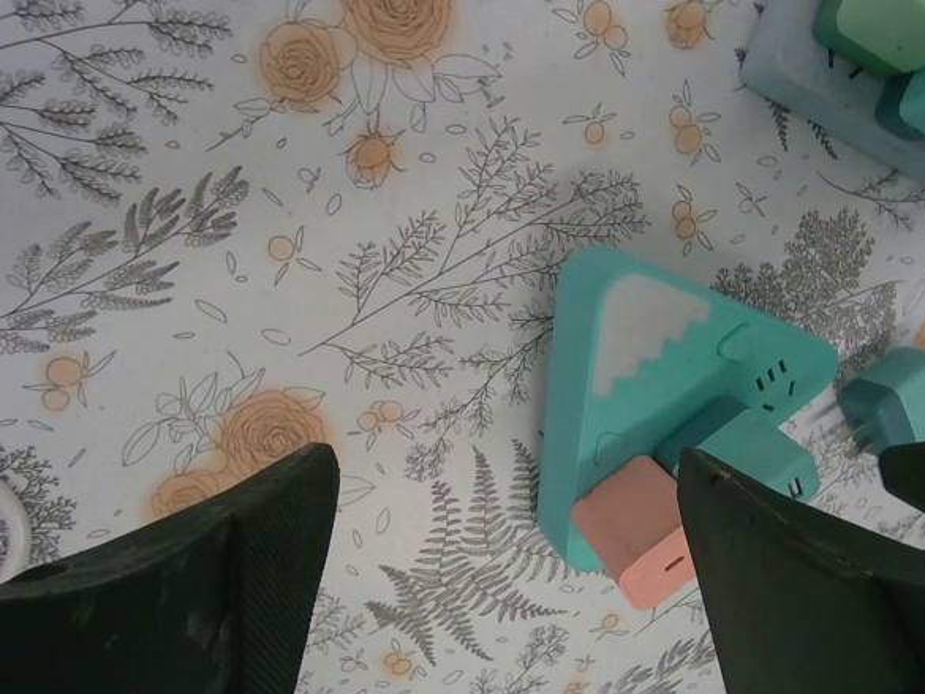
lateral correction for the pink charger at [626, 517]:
Right: 1.8 inches.
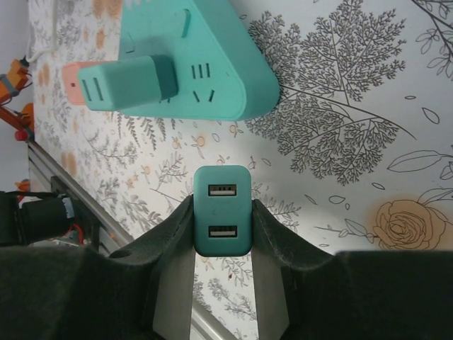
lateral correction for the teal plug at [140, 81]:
Left: 1.9 inches.
